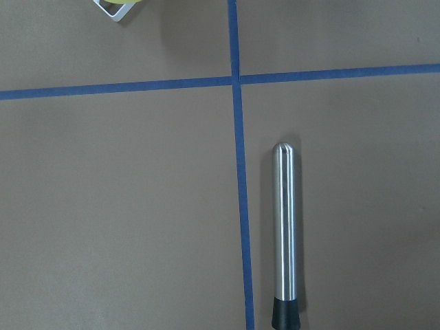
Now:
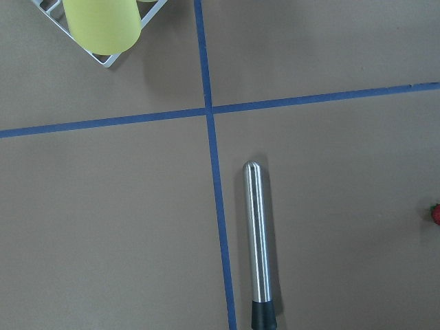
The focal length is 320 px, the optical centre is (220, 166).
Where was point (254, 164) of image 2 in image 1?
[287, 146]
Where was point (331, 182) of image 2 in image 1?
[371, 170]
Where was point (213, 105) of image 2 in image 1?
[241, 74]
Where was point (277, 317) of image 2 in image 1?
[300, 316]
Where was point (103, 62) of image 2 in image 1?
[112, 15]
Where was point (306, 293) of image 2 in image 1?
[333, 291]
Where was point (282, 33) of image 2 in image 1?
out of view
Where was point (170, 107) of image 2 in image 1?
[191, 74]
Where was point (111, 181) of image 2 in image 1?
[119, 158]
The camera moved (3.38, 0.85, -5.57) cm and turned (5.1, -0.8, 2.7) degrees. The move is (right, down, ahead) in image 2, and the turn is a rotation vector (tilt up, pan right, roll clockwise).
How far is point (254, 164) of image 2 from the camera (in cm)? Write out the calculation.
In image 1: (287, 146)
Lens distortion: small
Corrected for the turn = (287, 146) rotated by (-5.1, 0.8, -2.7) degrees = (291, 171)
Disparity in x = 291 - 254 = 37 px
Pixels from centre = 291 - 220 = 71 px
Depth = (focal length * move right - pixels from centre * move ahead) / disparity = (320 * 3.38 - 71 * (-5.57)) / 37 = (1081.6 - (-395.47)) / 37 = 1477.07 / 37 = 39.9 cm
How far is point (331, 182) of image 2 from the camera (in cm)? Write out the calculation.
In image 1: (371, 170)
Lens distortion: small
Corrected for the turn = (371, 170) rotated by (-5.1, 0.8, -2.7) degrees = (378, 191)
Disparity in x = 378 - 331 = 47 px
Pixels from centre = 378 - 220 = 158 px
Depth = (focal length * move right - pixels from centre * move ahead) / disparity = (320 * 3.38 - 158 * (-5.57)) / 47 = (1081.6 - (-880.06)) / 47 = 1961.66 / 47 = 41.7 cm
